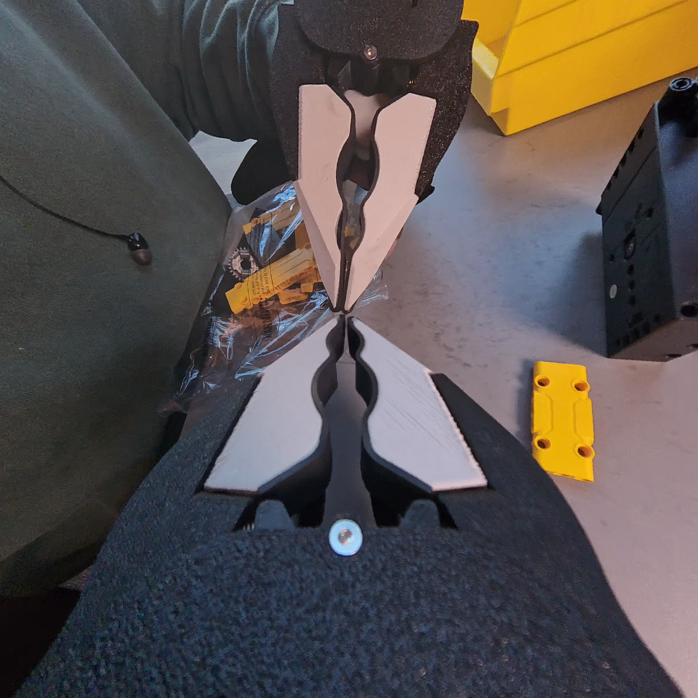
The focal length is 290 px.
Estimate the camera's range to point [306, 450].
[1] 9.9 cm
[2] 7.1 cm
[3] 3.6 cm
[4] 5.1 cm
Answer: 2
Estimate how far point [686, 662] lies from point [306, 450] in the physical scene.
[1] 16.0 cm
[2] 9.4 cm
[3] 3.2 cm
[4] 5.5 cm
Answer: 1
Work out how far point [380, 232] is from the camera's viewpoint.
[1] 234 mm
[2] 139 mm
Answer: 2
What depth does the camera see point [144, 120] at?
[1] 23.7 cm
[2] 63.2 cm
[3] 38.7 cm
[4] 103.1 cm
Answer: 1
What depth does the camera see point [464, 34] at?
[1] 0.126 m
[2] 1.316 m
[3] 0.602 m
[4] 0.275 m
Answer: 1
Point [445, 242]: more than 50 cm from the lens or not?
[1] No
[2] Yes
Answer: 1
